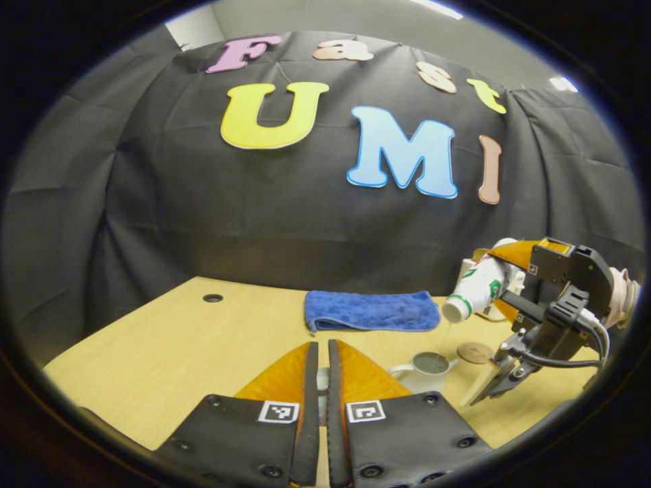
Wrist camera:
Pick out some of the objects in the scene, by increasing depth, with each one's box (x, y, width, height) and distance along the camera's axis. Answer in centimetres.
1. white mug: [387, 352, 72, 42]; 24.1 cm
2. round wooden lid: [457, 342, 37, 22]; 34.2 cm
3. blue towel: [304, 291, 137, 43]; 50.8 cm
4. yellow letter U: [221, 82, 109, 67]; 55.7 cm
5. blue letter M: [347, 106, 110, 93]; 61.6 cm

